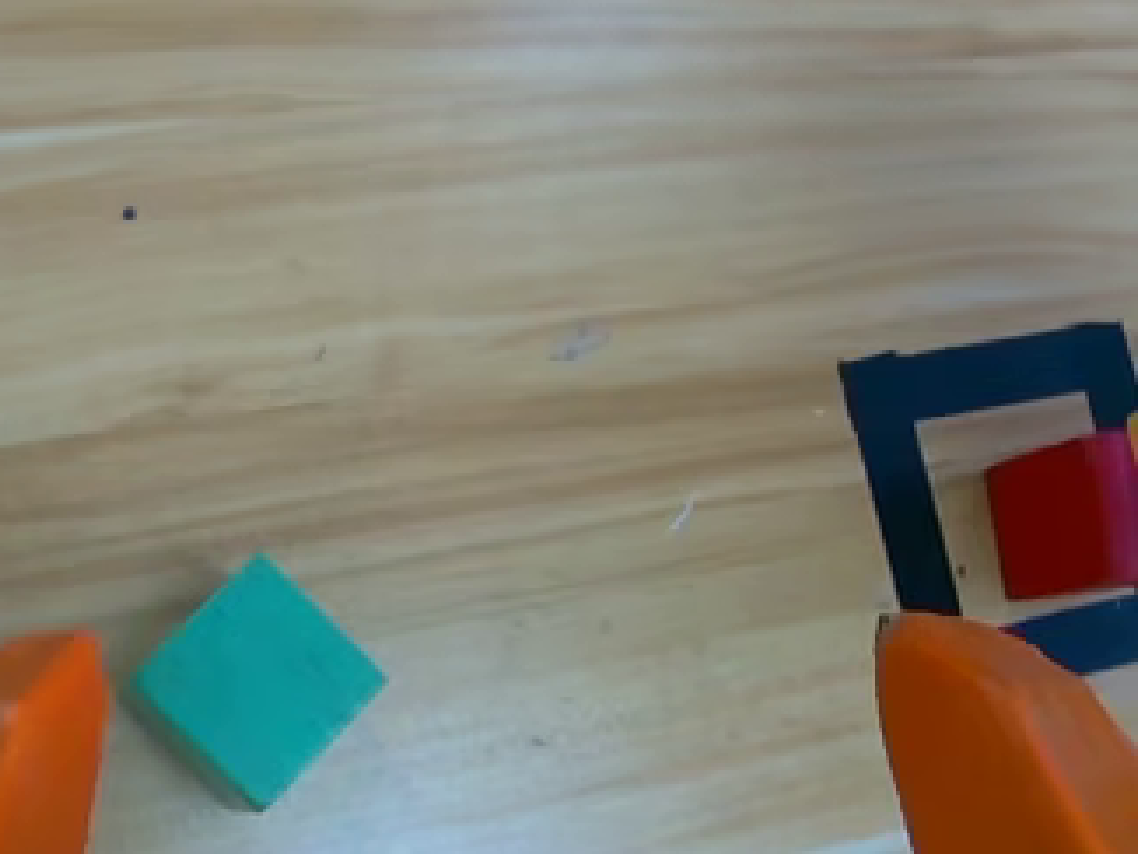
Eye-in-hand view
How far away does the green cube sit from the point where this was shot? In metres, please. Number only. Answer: 0.293
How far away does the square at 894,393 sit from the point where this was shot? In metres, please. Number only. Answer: 0.394
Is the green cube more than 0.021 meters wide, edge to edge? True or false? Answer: true
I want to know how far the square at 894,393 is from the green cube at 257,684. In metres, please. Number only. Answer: 0.213
